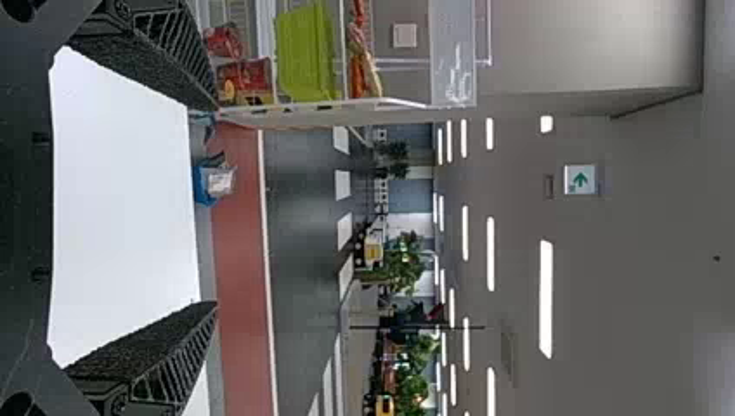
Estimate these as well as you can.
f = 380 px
The camera sees pixel (229, 191) at a depth of 2.17m.
Measured in 3D, the distance from pixel (321, 266) to pixel (198, 234) is 3.51m.
The depth gap between pixel (198, 234) and the farther pixel (555, 311) is 1.82m.
A straight line from pixel (307, 188) to pixel (652, 106) would be 3.55m long.
The actual distance between pixel (229, 191) and pixel (721, 214) is close to 2.59m.
From where the picture was taken, pixel (307, 188) is about 4.77m away.
The camera sees pixel (652, 106) at a depth of 2.33m.
